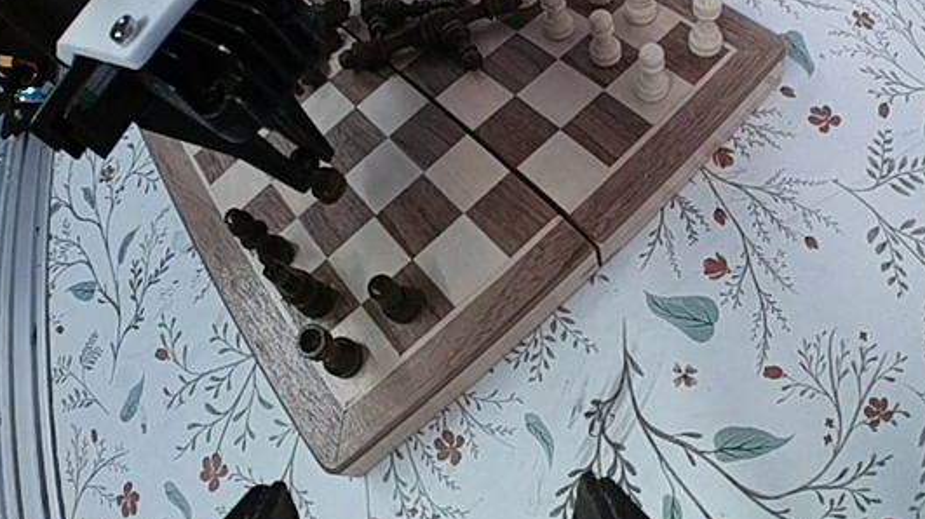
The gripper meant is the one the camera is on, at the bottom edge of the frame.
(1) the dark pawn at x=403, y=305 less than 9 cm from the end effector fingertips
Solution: no
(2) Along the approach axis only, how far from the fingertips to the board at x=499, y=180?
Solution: That'd be 0.178 m.
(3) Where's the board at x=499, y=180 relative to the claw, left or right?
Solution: I'd say right.
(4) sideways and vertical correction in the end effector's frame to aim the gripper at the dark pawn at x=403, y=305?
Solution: Shift 0.008 m left and 0.050 m down.
